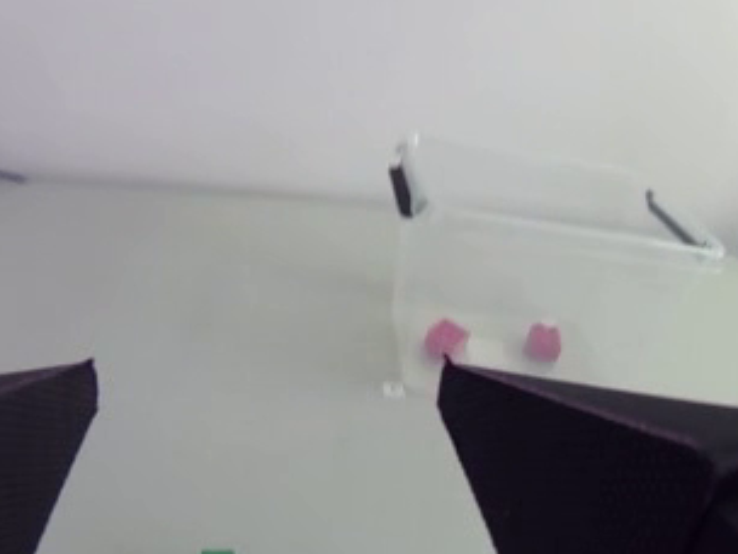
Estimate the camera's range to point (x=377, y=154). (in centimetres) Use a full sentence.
Point (x=377, y=154) appears at a camera distance of 76.5 centimetres.

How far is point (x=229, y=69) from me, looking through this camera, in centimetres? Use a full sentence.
The camera is separated from point (x=229, y=69) by 66.4 centimetres.

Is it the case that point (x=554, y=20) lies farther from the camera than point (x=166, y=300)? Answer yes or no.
Yes

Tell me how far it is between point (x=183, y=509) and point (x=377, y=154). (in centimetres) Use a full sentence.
A string stretched from point (x=183, y=509) to point (x=377, y=154) would measure 56.2 centimetres.

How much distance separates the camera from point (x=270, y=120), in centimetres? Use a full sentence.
The range from the camera to point (x=270, y=120) is 71.1 centimetres.

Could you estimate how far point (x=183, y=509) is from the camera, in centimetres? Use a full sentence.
The distance between the lens and point (x=183, y=509) is 32.9 centimetres.

